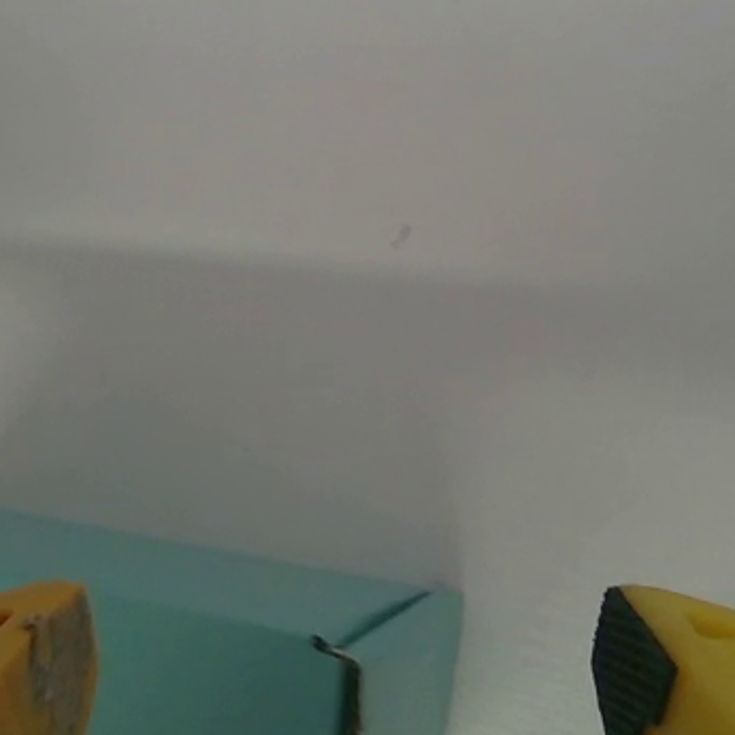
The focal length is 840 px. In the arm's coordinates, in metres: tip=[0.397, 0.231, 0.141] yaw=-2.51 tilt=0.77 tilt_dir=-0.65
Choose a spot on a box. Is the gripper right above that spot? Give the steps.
Box: pixel (275, 693)
Where the gripper would land: (481, 589)
Gap right in the image ≈ -0.018 m
Gap up in the image ≈ -0.011 m
Image right, in the arm's axes = (cos(yaw), sin(yaw)) = (cos(-2.51), sin(-2.51)) = (-0.807, -0.590)
Image up, in the arm's axes = (-sin(yaw), cos(yaw)) = (0.590, -0.807)
Move = gap right × image right + gap up × image up = -0.018 × (-0.807, -0.590) + (-0.011) × (0.590, -0.807) = (0.008, 0.019) m
New position = tip + move = (0.397, 0.231) + (0.008, 0.019) = (0.405, 0.250) m
Distance to move = √(0.008² + 0.019²) = 0.021 m
Lined up (within 0.02 m)? 0.021 ≥ 0.02, so no
